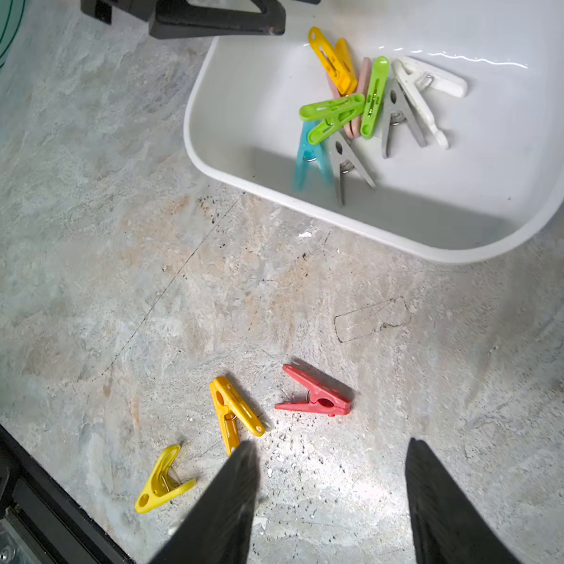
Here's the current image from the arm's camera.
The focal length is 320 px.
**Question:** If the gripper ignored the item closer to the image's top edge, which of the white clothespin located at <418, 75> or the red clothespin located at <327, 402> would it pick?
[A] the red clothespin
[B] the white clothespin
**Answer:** A

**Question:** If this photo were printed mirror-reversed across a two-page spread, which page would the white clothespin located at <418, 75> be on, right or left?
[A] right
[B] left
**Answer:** B

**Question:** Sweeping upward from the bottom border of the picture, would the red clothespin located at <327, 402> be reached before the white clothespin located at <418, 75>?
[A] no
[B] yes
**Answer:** B

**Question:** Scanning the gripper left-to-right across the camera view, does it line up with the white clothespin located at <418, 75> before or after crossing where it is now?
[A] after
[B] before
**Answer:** A

